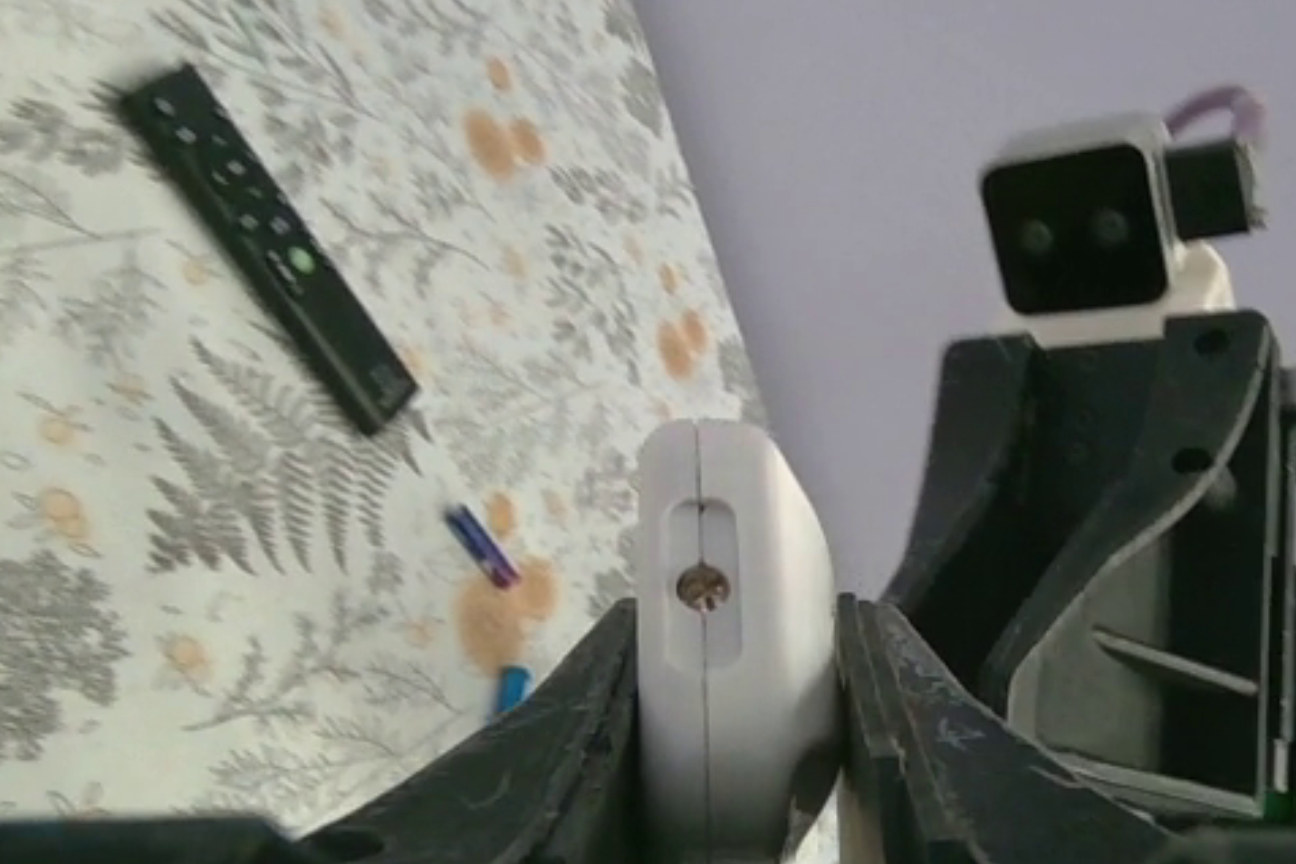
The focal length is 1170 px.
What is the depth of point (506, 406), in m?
0.57
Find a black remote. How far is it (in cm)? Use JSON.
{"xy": [169, 107], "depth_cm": 41.6}
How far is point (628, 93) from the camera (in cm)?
79.1
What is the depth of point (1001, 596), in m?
0.23
